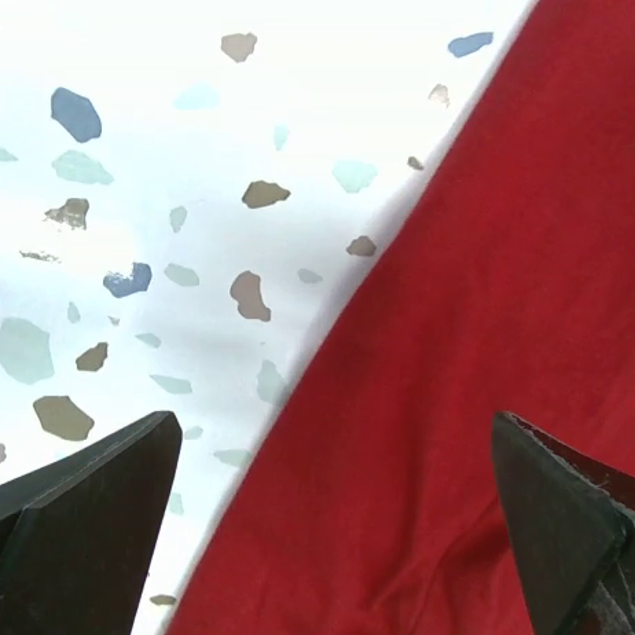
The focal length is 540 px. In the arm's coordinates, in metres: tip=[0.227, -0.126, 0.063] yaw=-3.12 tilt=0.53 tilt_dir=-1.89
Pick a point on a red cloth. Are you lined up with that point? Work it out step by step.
Red cloth: pixel (587, 275)
Where the gripper would land: (309, 350)
Error right in the image ≈ 0.109 m
Error up in the image ≈ 0.025 m
Image right, in the arm's axes = (cos(yaw), sin(yaw)) = (cos(-3.12), sin(-3.12)) = (-1.000, -0.022)
Image up, in the arm's axes = (-sin(yaw), cos(yaw)) = (0.022, -1.000)
Move = error right * image right + error up * image up = 0.109 * (-1.000, -0.022) + 0.025 * (0.022, -1.000) = (-0.108, -0.027) m
Target = tip + move = (0.227, -0.126) + (-0.108, -0.027) = (0.119, -0.153) m
Distance to move = sqrt((-0.108)^2 + (-0.027)^2) = 0.111 m
Lined up (within 0.02 m)? 0.111 >= 0.02, so no
